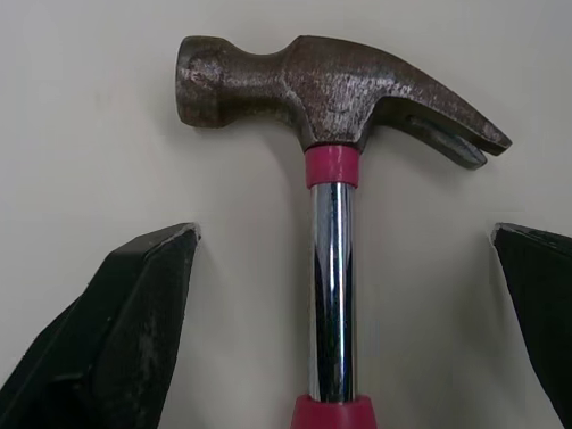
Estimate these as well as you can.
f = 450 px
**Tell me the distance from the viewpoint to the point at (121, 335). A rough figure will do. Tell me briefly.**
In camera coordinates, the point at (121, 335) has a depth of 0.07 m.

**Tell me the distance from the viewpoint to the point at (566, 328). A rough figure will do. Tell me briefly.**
In camera coordinates, the point at (566, 328) has a depth of 0.07 m.

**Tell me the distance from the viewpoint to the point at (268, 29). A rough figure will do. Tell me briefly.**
In camera coordinates, the point at (268, 29) has a depth of 0.12 m.

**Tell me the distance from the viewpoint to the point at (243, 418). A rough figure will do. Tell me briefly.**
In camera coordinates, the point at (243, 418) has a depth of 0.10 m.

